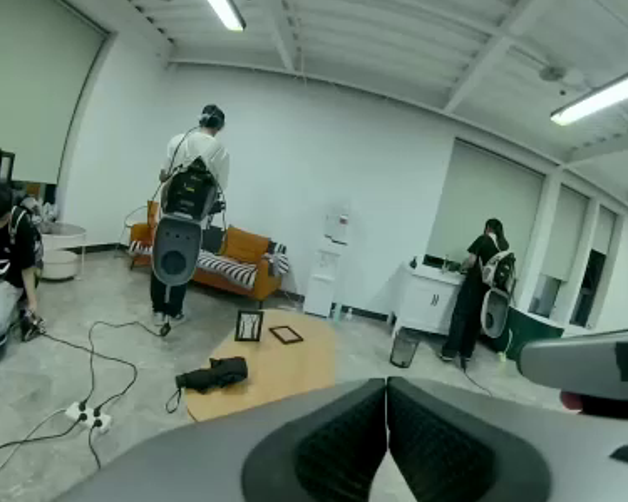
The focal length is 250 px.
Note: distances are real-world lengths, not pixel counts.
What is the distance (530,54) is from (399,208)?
2.004 meters

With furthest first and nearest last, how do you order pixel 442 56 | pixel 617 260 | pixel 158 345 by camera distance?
pixel 617 260 > pixel 442 56 > pixel 158 345

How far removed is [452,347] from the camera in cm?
196.4

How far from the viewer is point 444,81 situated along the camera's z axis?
2159 millimetres

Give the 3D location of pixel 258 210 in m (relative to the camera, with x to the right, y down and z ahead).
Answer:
(-0.643, -0.471, 2.991)

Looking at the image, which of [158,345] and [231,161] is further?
[231,161]

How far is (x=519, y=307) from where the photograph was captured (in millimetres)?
2644

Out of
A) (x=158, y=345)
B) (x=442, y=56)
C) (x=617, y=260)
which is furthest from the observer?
(x=617, y=260)

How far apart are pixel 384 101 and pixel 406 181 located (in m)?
1.025

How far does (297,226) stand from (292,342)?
190.9 cm

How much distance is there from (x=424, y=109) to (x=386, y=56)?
834 mm

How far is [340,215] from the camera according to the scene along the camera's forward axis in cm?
265.2

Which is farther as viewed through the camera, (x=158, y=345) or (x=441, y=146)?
(x=441, y=146)

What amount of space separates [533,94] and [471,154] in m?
1.090

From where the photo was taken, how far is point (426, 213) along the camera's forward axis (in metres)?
2.714

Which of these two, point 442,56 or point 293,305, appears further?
point 293,305

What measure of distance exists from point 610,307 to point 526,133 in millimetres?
3379

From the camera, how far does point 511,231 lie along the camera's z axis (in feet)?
8.803

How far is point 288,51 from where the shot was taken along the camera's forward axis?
7.704ft

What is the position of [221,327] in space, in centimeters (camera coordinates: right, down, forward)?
(-76.5, 60.6, 204.8)

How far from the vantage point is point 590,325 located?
2.513 m

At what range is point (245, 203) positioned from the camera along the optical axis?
9.857ft

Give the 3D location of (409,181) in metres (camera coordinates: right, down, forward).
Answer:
(1.070, -0.824, 2.718)
